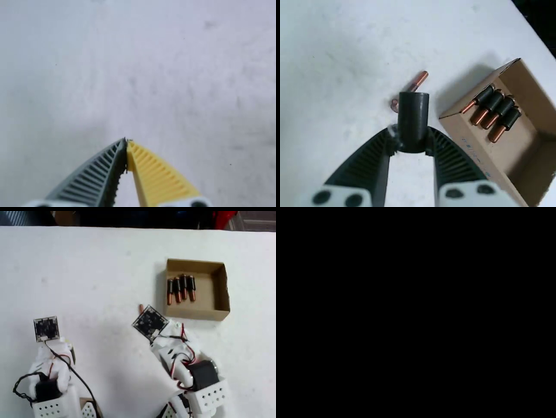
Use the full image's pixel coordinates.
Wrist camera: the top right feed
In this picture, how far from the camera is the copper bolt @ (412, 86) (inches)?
10.0 in
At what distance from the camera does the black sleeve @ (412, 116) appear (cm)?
12.1 cm
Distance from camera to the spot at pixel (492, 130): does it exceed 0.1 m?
yes
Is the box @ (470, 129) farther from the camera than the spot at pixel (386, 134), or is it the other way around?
the box @ (470, 129)
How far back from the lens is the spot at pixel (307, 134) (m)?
0.207 m
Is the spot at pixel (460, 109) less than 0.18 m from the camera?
no
